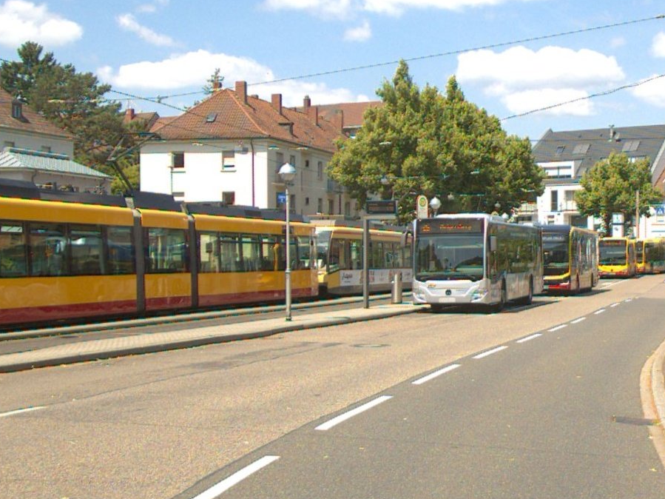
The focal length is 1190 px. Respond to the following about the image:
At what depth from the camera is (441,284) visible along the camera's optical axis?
3760 cm

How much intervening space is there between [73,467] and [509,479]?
3327mm

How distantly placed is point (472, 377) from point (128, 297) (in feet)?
59.8

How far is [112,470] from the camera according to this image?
9.25 meters

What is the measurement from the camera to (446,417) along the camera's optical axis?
12259 millimetres

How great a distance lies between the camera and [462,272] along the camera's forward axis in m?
37.6

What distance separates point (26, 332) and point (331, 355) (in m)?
10.3

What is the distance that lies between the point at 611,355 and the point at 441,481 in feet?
42.9

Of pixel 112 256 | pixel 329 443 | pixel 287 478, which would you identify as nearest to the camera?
pixel 287 478

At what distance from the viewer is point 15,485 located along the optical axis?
8.73 meters

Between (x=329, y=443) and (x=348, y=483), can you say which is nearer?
(x=348, y=483)

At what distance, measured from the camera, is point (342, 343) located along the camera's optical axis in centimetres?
2362

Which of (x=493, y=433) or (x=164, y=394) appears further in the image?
(x=164, y=394)

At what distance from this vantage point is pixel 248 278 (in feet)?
135

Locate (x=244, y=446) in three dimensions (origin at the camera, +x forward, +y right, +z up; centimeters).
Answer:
(1030, -74, -159)

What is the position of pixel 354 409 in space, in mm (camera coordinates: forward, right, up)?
(12797, 236, -1632)

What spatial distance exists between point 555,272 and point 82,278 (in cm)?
3003

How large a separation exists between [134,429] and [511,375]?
6.93m

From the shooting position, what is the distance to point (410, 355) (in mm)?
20318

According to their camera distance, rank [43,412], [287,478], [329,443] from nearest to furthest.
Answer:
1. [287,478]
2. [329,443]
3. [43,412]

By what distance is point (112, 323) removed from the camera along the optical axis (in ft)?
104

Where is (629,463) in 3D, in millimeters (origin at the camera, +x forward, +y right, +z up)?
(9448, 2389, -1656)

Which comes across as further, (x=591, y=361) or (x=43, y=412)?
(x=591, y=361)
